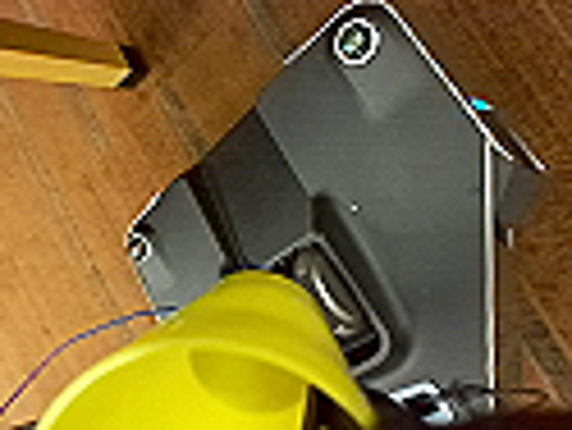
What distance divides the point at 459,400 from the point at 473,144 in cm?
30.1

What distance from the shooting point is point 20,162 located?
138.7 cm

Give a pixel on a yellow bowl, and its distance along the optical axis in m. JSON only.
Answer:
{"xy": [217, 368], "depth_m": 0.144}

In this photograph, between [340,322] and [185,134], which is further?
[185,134]

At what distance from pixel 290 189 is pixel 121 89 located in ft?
2.338

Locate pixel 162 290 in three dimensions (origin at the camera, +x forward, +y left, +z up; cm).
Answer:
(77.6, 23.3, -14.3)

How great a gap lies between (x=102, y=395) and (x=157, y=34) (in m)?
1.054

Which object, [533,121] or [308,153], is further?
[533,121]

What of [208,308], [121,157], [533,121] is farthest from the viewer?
[121,157]

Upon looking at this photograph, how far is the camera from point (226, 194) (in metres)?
0.712

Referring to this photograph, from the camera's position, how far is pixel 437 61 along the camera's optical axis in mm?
492

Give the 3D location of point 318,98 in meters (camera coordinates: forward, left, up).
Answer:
(0.563, -0.043, 0.159)

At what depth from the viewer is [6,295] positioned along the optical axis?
1.609 metres

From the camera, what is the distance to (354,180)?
549 millimetres

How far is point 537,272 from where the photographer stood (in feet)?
2.352

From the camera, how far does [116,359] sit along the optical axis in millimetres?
102

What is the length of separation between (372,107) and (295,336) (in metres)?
0.459

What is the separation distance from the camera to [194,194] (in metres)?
0.709
